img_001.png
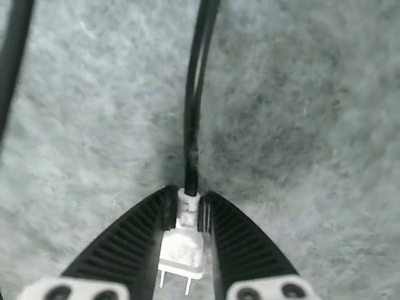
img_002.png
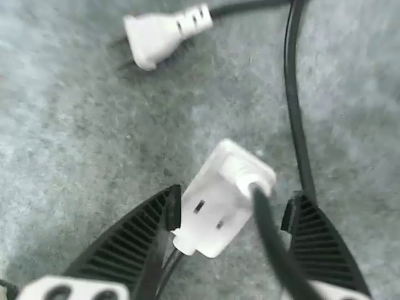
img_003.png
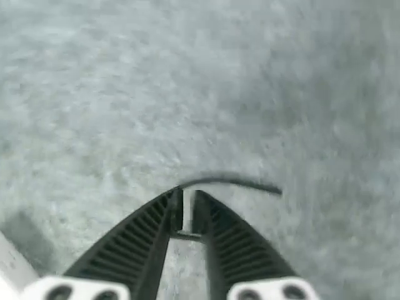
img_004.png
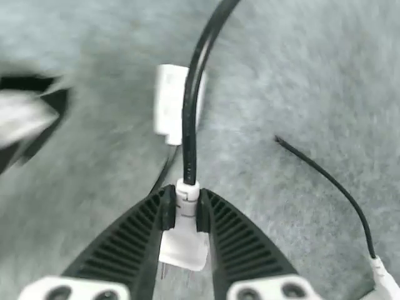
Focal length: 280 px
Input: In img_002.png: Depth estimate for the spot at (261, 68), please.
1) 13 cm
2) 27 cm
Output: 1
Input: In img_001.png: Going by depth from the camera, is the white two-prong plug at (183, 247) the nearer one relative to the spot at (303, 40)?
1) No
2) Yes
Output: 1
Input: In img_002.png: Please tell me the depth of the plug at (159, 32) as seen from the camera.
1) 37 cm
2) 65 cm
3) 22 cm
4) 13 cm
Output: 4
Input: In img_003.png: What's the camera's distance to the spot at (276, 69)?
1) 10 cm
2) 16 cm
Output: 2
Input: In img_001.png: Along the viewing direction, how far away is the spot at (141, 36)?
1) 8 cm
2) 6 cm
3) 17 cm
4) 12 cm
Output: 1
